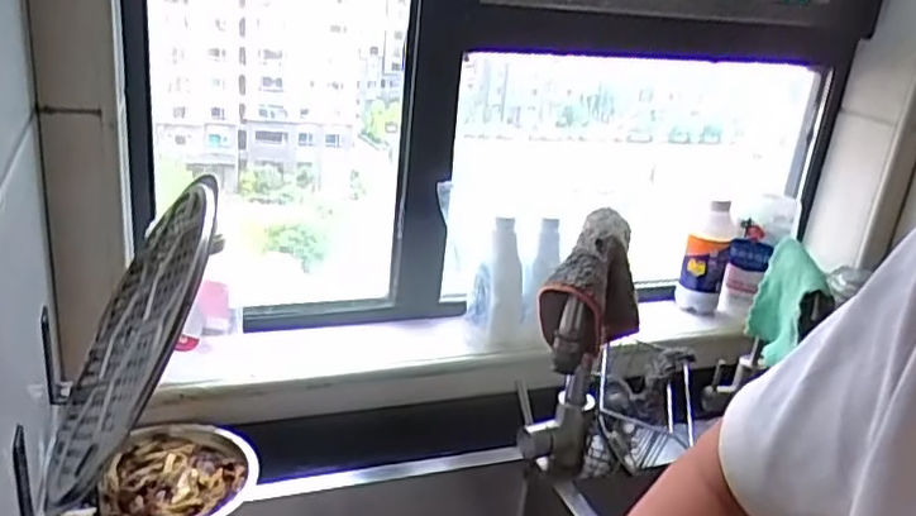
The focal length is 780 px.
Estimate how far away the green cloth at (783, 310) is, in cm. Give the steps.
Endpoints: (813, 258), (745, 334)
Physical size ~ 11.6 cm
Size in the image = sqrt((813 - 745)**2 + (334 - 258)**2) = 102 px
Distance = focal length * physical size / size in the image = 780 * 11.6 / 102 = 88.7 cm
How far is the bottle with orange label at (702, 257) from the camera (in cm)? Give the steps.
Endpoints: (721, 199), (691, 312)
Physical size ~ 17.2 cm
Size in the image = sqrt((721 - 691)**2 + (312 - 199)**2) = 117 px
Distance = focal length * physical size / size in the image = 780 * 17.2 / 117 = 114.7 cm
